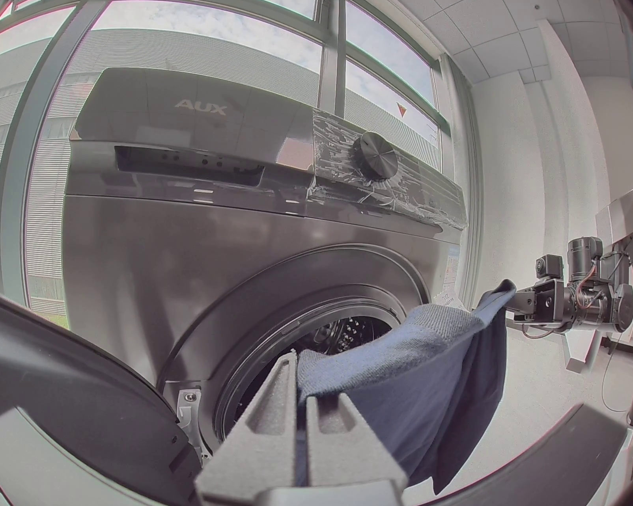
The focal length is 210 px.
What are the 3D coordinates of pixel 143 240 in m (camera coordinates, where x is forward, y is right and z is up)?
(0.125, -0.133, 0.009)

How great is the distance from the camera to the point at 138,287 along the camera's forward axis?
126mm

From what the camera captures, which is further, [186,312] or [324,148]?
[324,148]

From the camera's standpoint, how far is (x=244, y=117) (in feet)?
0.485

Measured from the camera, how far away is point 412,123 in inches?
58.90

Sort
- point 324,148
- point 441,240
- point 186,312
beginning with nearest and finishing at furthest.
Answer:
point 186,312
point 324,148
point 441,240

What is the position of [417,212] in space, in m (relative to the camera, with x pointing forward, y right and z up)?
(0.274, 0.144, 0.057)

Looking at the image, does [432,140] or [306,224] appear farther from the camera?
[432,140]

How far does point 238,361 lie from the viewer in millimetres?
181

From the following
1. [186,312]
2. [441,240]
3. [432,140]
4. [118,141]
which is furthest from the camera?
[432,140]

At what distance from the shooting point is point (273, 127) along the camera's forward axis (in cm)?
16.2

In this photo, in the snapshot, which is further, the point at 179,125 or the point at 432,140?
the point at 432,140

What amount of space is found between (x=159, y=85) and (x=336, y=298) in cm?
27.8

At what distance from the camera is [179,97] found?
0.118m

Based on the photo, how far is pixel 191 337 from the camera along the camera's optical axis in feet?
0.511

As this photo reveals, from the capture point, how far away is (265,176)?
164 millimetres

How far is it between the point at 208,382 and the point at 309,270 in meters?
0.158

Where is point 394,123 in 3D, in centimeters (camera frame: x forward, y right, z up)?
(137.9, 63.0, 100.1)

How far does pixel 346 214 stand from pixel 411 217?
117 millimetres

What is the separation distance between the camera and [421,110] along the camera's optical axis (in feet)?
4.969

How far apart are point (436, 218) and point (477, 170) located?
85.30 inches

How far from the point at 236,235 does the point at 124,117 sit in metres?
0.135

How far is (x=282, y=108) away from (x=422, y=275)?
0.303m
